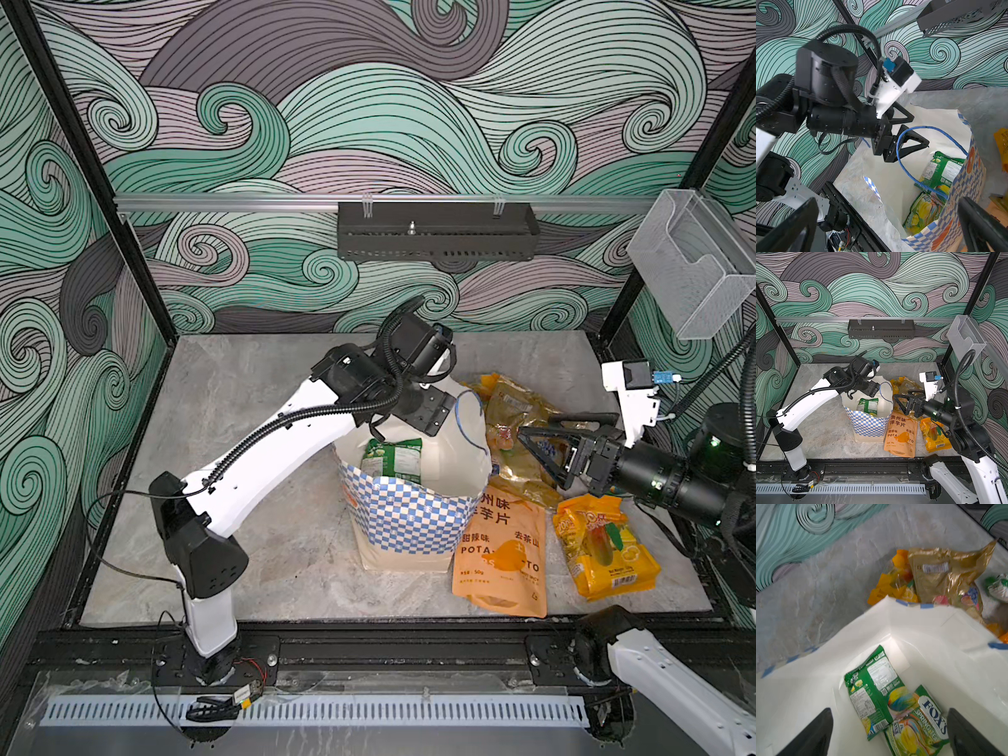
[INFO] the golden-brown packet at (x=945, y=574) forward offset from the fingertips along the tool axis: 28.5 centimeters.
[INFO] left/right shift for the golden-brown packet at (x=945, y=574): Right 13.4 centimeters.
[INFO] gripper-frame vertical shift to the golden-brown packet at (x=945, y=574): Up 5.7 centimeters.
